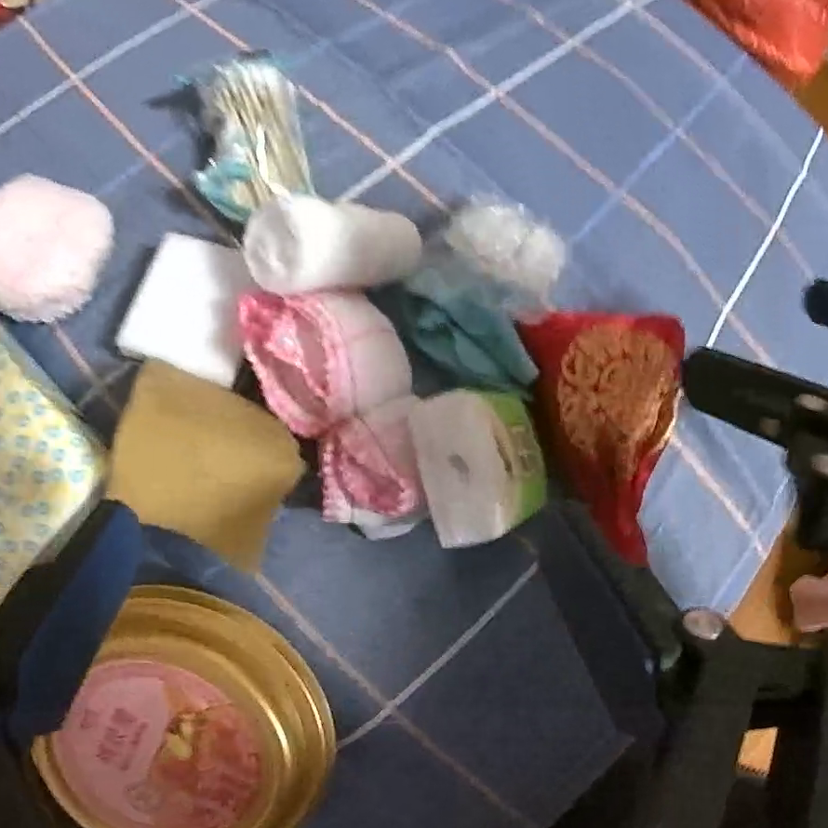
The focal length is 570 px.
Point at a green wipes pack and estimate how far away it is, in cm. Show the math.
Pixel: (479, 464)
Edge pixels: (461, 388), (499, 538)
Span in the image = sqrt((499 - 461)^2 + (538 - 388)^2) = 155 px
Physical span: about 5.0 cm
Distance from the camera = focal length * physical span / span in the image = 570 * 5.0 / 155 = 18.4 cm
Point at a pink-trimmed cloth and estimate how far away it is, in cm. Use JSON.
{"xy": [328, 362], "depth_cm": 20.0}
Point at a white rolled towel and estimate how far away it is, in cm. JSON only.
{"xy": [328, 246], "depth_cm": 20.8}
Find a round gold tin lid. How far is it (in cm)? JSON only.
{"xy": [184, 725], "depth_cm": 15.5}
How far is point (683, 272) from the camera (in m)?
0.27
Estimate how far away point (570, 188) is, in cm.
28.4
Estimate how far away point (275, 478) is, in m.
0.17
